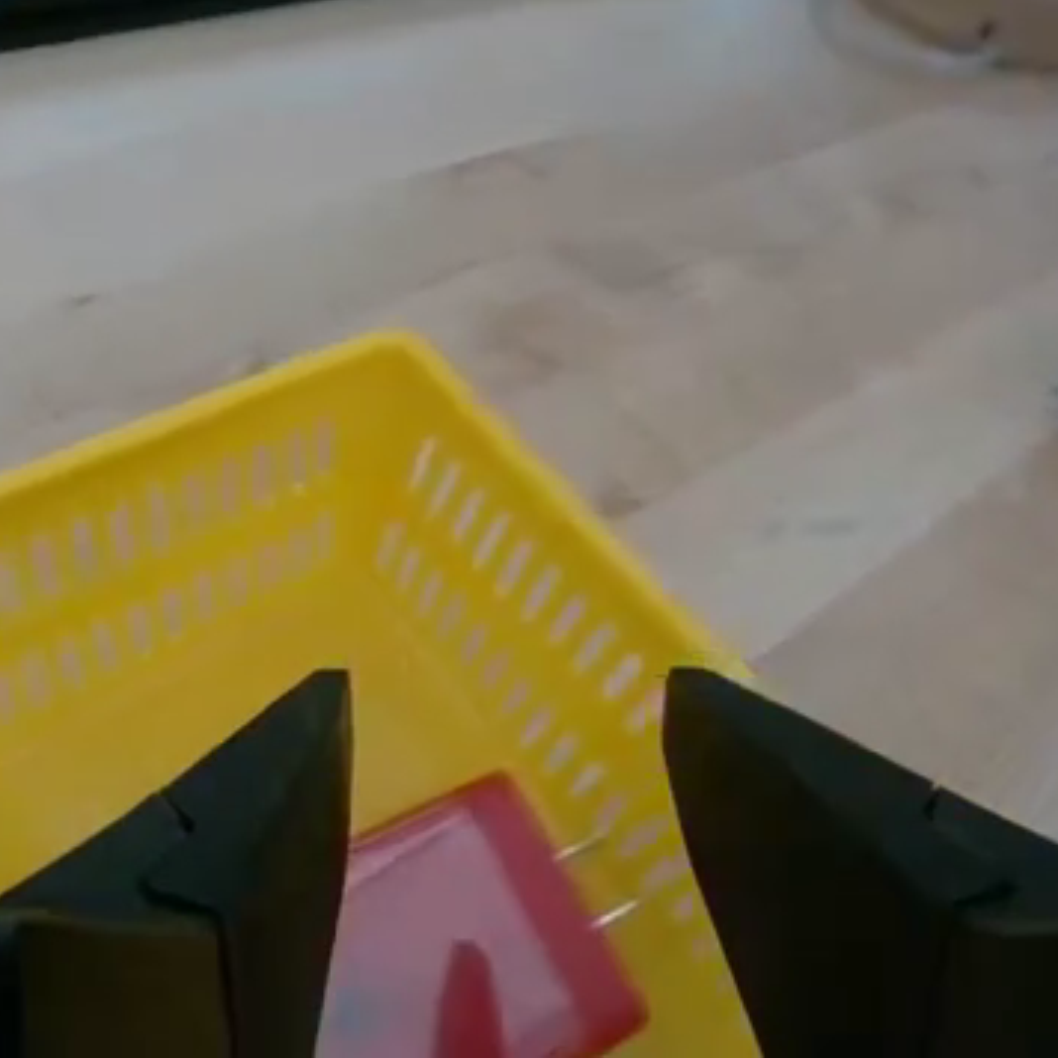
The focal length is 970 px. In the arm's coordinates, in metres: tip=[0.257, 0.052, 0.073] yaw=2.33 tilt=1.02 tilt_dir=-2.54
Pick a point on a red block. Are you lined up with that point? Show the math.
Red block: pixel (468, 937)
Where the gripper would land if lowered straight down: (399, 854)
Offset right in the picture ≈ 0.011 m
Offset up in the picture ≈ -0.012 m
Picture right, in the arm's axes = (cos(yaw), sin(yaw)) = (cos(2.33), sin(2.33)) = (-0.688, 0.725)
Picture up, in the arm's axes = (-sin(yaw), cos(yaw)) = (-0.725, -0.688)
Move = offset right × picture right + offset up × picture up = 0.011 × (-0.688, 0.725) + (-0.012) × (-0.725, -0.688) = (0.001, 0.016) m
Goal = tip + move = (0.257, 0.052) + (0.001, 0.016) = (0.258, 0.068) m
Distance to move = √(0.001² + 0.016²) = 0.016 m
Lined up (within 0.02 m)? 0.016 < 0.02, so yes
